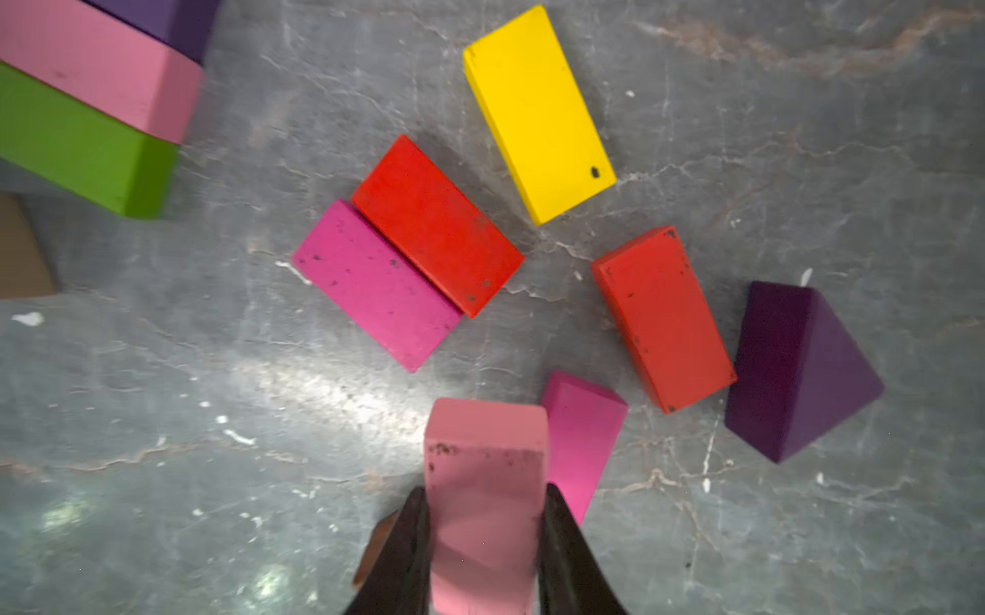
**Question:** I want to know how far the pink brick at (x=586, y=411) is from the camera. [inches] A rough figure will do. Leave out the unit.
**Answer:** 5

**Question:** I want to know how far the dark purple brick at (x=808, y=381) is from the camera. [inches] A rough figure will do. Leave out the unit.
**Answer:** 5

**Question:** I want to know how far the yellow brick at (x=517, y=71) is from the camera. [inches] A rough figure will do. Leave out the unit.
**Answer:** 5

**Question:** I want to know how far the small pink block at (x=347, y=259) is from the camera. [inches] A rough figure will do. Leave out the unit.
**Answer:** 5

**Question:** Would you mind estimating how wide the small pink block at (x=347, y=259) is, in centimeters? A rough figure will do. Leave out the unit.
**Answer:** 3

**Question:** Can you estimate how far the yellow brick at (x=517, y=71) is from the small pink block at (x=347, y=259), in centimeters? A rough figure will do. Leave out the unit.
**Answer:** 8

